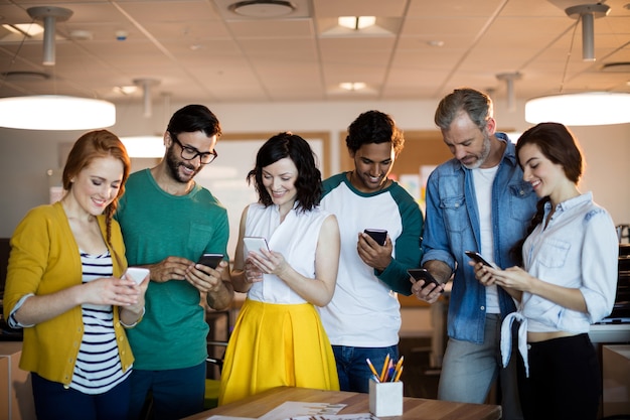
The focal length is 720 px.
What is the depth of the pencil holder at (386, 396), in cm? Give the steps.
Opposite edges: (385, 382), (385, 417)
Physical span ≈ 10.3 cm
Apparent span = 417 - 382 = 35 px
Depth = focal length · physical span / apparent span = 720 · 10.3 / 35 = 211.9 cm
